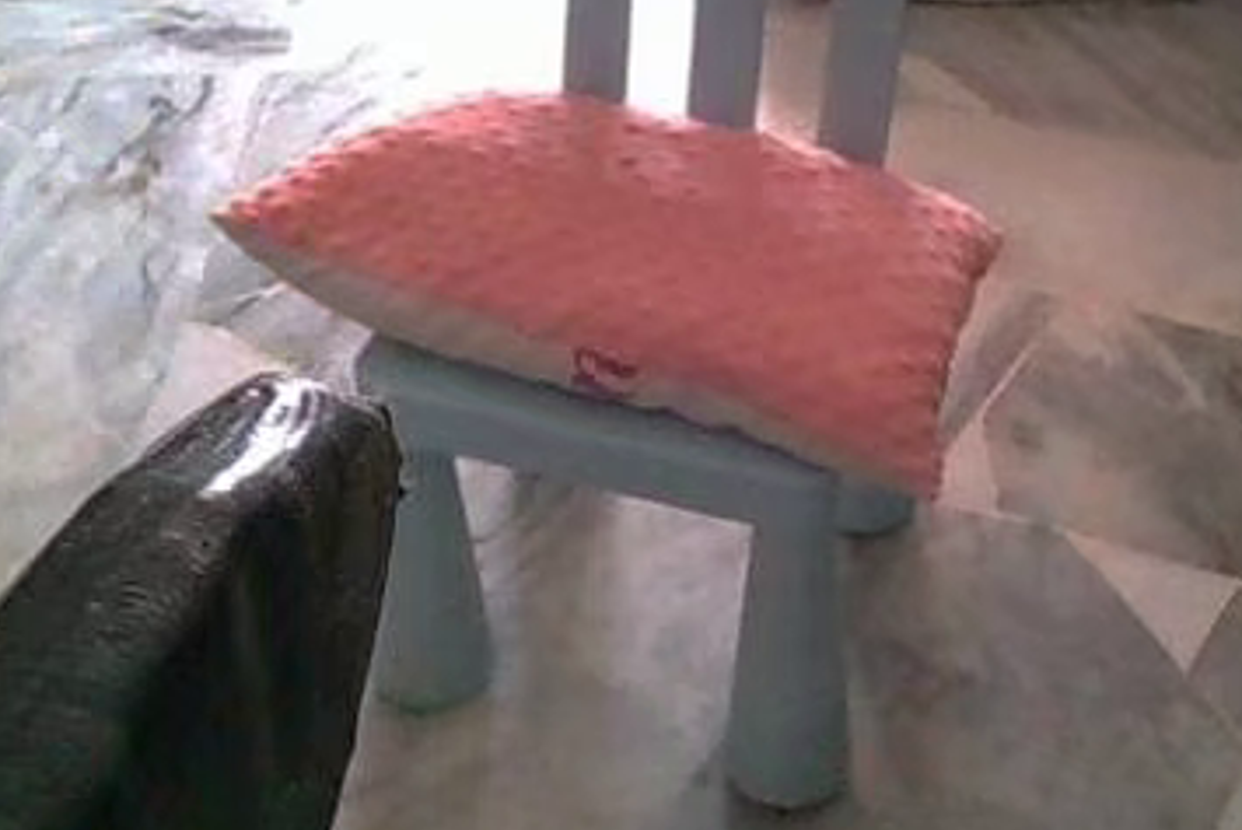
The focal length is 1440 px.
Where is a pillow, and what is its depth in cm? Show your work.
Location: (729, 278)
Edge pixels: (308, 157), (953, 346)
Apparent size = √((953 - 308)² + (346 - 157)²) = 672 px
Physical size ≈ 39.6 cm
Distance = focal length × physical size / apparent size = 1440 × 39.6 / 672 = 84.9 cm
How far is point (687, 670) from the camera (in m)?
1.01
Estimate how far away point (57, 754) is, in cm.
6.1
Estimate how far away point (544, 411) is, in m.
0.79
